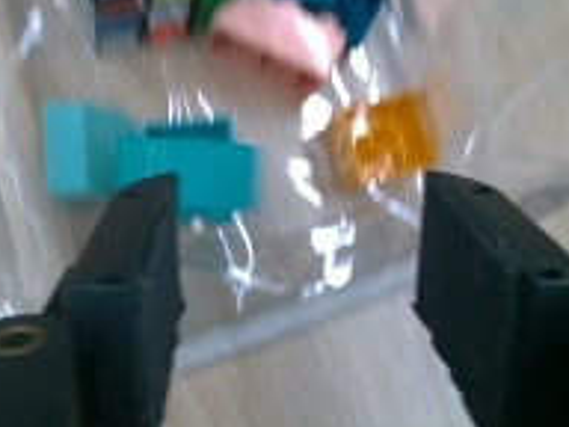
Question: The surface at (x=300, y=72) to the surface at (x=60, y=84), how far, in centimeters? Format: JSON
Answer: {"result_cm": 9.2}

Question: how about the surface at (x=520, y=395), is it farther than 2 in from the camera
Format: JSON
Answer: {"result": true}

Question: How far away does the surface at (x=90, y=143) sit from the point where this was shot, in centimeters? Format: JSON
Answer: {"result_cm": 21.2}

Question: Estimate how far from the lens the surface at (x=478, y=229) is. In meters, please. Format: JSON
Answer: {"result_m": 0.086}

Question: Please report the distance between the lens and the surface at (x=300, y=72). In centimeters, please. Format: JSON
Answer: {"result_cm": 24.1}

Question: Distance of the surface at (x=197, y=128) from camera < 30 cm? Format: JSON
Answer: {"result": true}

